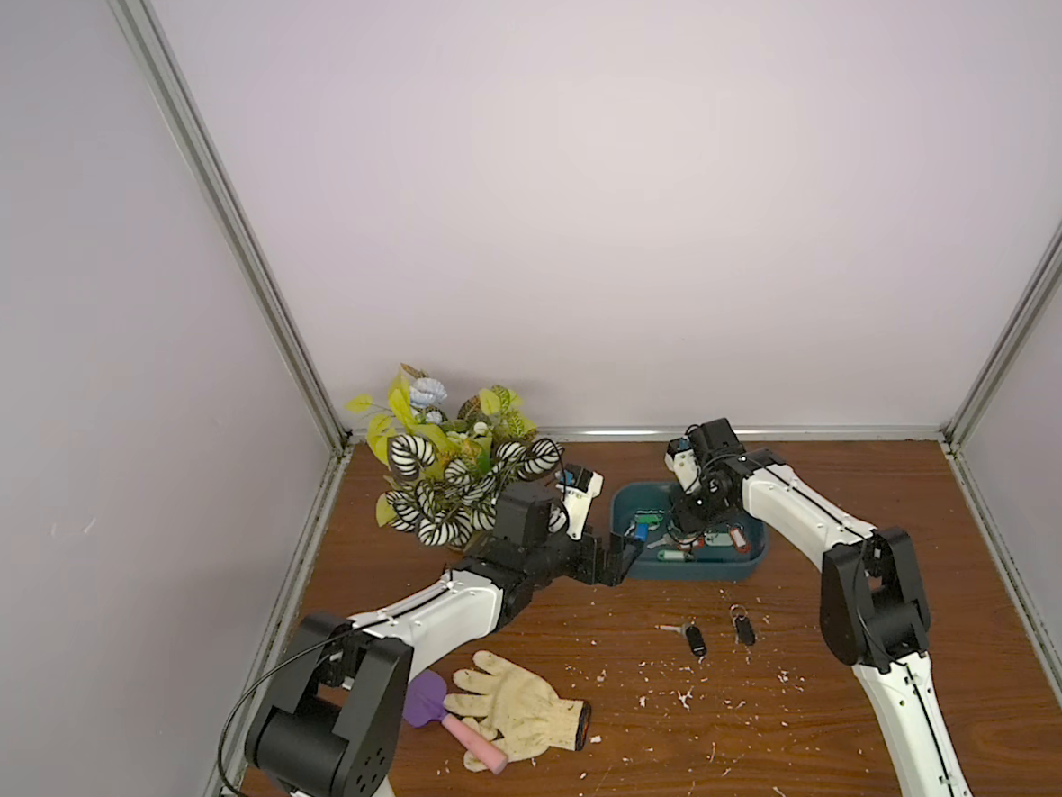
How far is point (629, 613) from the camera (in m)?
1.00
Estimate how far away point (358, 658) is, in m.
0.52
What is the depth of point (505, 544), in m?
0.74
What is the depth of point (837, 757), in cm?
86.6
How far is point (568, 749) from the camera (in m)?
0.86
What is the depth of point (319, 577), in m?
1.06
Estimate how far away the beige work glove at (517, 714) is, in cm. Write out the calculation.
Endpoints: (453, 681), (581, 747)
Real size ≈ 20.5 cm
Size in pixels = √((581 - 453)² + (747 - 681)²) = 144 px
Focal length ≈ 650 px
Distance = focal length · real size / size in pixels = 650 · 20.5 / 144 = 92.5 cm
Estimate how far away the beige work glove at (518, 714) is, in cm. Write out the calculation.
Endpoints: (500, 748), (535, 679)
Real size ≈ 10.0 cm
Size in pixels = √((535 - 500)² + (748 - 679)²) = 77 px
Distance = focal length · real size / size in pixels = 650 · 10.0 / 77 = 84.4 cm
